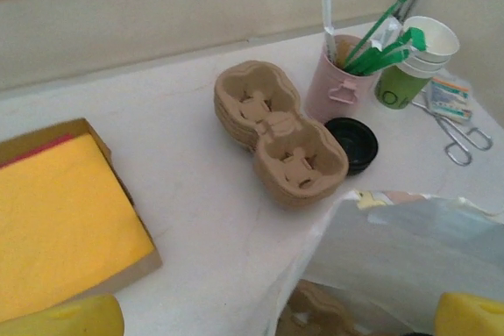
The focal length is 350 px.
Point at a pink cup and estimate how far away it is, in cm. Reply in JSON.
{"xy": [337, 92], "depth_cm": 50.2}
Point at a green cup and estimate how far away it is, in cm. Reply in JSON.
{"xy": [401, 82], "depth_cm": 55.3}
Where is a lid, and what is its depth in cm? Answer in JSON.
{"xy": [354, 136], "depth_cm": 53.4}
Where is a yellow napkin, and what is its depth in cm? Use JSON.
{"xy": [67, 228], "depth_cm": 39.7}
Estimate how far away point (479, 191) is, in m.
0.563
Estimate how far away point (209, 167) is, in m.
0.496
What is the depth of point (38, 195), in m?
0.410
